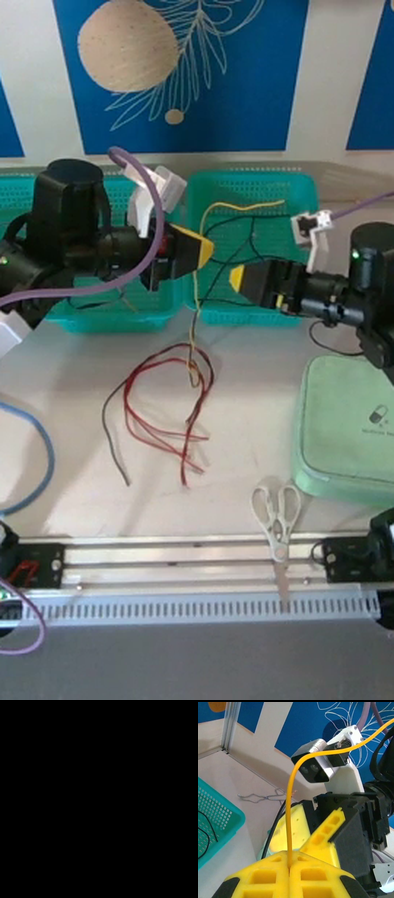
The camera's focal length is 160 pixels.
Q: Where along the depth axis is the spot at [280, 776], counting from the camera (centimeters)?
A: Close to 78.5 cm.
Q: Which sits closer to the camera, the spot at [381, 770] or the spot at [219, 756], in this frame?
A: The spot at [381, 770] is nearer the lens.
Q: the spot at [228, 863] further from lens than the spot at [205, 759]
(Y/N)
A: N
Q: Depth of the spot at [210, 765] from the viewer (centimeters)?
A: Roughly 64.2 cm.
